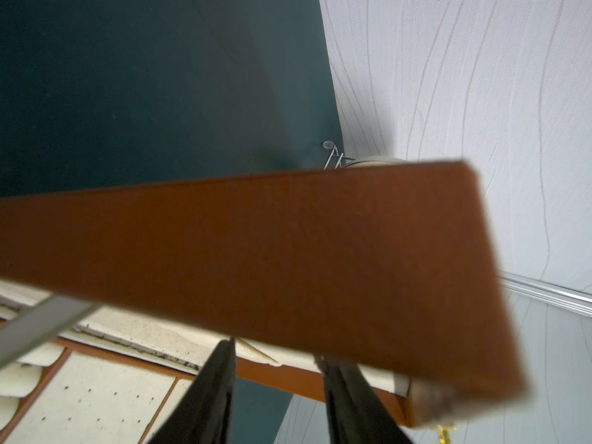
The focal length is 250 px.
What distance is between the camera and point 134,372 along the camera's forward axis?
0.16m

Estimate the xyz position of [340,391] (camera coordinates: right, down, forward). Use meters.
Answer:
(0.013, 0.048, 0.078)

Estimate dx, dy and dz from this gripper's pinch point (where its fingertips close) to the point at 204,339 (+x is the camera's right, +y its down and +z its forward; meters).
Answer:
(-0.069, 0.041, 0.104)

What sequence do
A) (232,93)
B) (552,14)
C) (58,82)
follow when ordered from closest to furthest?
(58,82) < (232,93) < (552,14)

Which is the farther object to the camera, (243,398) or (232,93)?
(243,398)

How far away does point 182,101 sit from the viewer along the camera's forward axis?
21.3 cm

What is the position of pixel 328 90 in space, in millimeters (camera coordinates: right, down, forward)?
(54, -212, 425)

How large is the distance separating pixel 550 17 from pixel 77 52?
466mm

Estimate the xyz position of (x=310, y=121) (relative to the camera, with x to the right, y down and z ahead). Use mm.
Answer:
(22, -151, 399)

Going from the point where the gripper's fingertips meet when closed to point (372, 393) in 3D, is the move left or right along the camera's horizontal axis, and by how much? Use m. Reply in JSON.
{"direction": "right", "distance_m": 0.026}

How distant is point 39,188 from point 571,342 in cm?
88.2

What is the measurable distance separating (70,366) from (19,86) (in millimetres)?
150

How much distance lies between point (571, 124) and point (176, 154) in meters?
0.51

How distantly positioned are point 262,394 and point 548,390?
56.4cm

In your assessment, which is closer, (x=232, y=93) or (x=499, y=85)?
(x=232, y=93)

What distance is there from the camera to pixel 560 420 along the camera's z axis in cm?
50.6

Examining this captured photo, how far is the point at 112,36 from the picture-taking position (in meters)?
0.16

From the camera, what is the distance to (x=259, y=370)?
0.777 feet

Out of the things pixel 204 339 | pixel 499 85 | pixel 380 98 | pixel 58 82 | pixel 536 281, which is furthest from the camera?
pixel 536 281

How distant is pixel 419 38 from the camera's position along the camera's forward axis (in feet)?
1.17

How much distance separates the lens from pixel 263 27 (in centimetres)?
27.4

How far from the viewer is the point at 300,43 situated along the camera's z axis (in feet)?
1.10

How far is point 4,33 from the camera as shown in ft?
0.40

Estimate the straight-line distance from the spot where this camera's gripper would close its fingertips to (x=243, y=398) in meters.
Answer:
0.38

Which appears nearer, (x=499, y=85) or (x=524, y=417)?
(x=499, y=85)

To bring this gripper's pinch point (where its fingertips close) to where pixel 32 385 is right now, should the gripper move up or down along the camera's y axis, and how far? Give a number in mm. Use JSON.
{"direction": "down", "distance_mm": 28}
